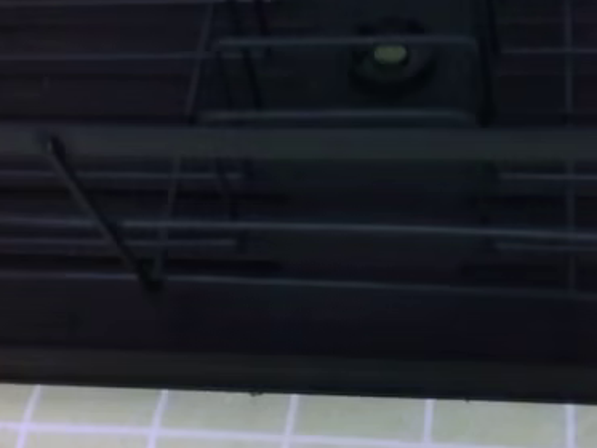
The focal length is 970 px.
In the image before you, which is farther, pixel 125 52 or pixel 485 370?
pixel 125 52

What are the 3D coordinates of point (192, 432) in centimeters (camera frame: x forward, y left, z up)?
(34.1, 3.7, -7.3)

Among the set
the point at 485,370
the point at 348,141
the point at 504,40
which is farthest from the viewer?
the point at 504,40

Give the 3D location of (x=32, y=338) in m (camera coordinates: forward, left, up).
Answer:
(0.363, 0.097, -0.042)

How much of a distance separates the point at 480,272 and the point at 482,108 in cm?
7.7

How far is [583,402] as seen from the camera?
1.066 ft

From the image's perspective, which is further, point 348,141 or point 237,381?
point 237,381

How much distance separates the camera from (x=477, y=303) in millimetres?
343

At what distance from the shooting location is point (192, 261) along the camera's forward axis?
0.370 m

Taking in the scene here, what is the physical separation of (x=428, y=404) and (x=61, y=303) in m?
0.141

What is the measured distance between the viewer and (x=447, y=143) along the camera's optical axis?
0.240 m

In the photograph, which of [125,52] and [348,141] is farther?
[125,52]

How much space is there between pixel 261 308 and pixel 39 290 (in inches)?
3.37

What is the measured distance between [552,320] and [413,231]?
0.197 ft

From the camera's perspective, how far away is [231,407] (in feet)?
1.128

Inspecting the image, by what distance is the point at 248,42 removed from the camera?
0.427 meters

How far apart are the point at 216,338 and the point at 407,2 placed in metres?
0.174

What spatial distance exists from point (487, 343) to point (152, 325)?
4.77 inches

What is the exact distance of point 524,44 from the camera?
0.407m

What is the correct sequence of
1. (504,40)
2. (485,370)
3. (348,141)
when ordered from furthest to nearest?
(504,40)
(485,370)
(348,141)

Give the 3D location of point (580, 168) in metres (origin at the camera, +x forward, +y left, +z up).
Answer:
(0.367, -0.107, 0.021)

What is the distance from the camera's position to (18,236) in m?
0.386

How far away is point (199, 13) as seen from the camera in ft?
1.446
